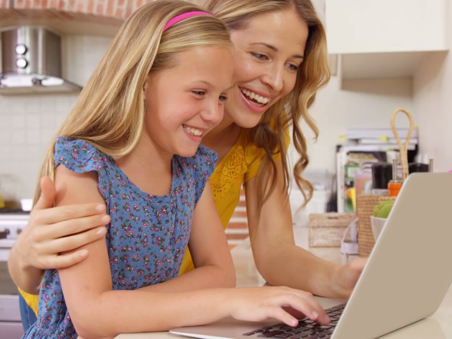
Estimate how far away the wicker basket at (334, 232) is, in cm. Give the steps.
Edge pixels: (308, 219), (355, 219)
Physical size ≈ 14.2 cm
Size in pixels = 355 - 308 = 47 px
Focal length ≈ 610 px
Depth = focal length · physical size / size in pixels = 610 · 14.2 / 47 = 184.3 cm
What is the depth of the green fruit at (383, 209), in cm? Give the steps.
Edge pixels: (373, 215), (394, 200)
Physical size ≈ 5.6 cm
Size in pixels = √((394 - 373)² + (215 - 200)²) = 26 px
Depth = focal length · physical size / size in pixels = 610 · 5.6 / 26 = 131.4 cm
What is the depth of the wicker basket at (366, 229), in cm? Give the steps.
Edge pixels: (386, 195), (359, 255)
Physical size ≈ 16.5 cm
Size in pixels = √((386 - 359)² + (255 - 195)²) = 66 px
Depth = focal length · physical size / size in pixels = 610 · 16.5 / 66 = 152.5 cm
